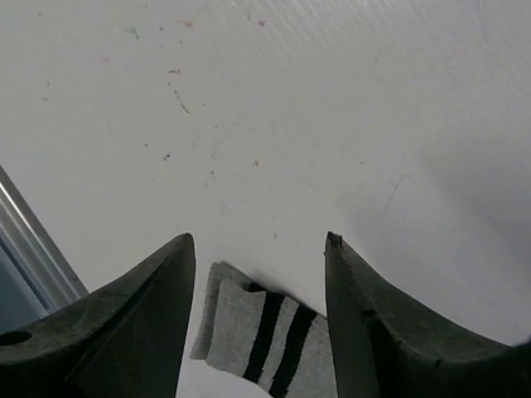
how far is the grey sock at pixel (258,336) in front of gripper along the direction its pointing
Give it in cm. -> 3
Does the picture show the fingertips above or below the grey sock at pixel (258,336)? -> above
